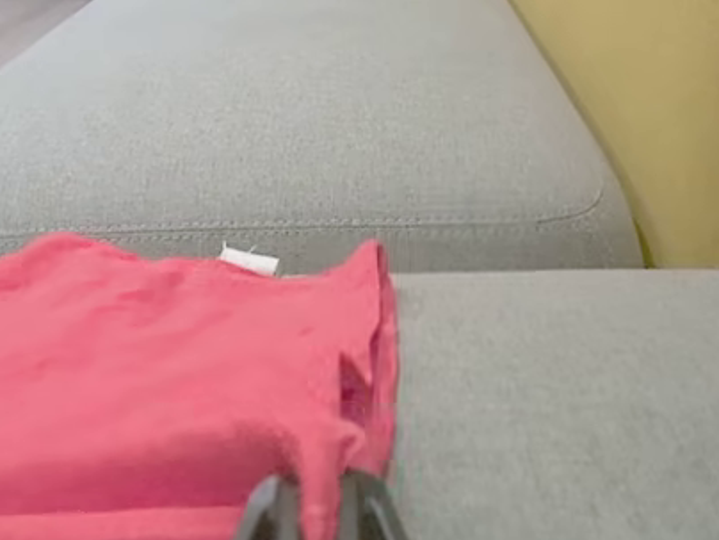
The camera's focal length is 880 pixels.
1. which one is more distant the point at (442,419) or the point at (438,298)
the point at (438,298)
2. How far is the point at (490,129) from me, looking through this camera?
24.8 inches
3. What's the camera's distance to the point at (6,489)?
6.5 inches
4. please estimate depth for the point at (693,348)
12.9 inches
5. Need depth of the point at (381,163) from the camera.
22.7 inches
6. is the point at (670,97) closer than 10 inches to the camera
no
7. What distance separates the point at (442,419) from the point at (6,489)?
5.9 inches
